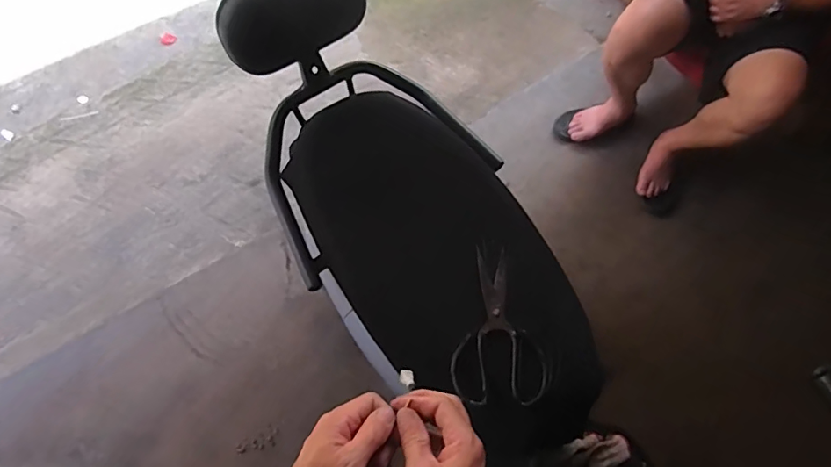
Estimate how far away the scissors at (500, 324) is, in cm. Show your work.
Opposite edges: (479, 245), (476, 405)
True size across the line of sight ≈ 22.1 cm
Size in the image = √((479 − 476)² + (405 − 245)²) = 160 px
Focal length ≈ 500 px
Depth = focal length × true size / size in the image = 500 × 22.1 / 160 = 69.1 cm
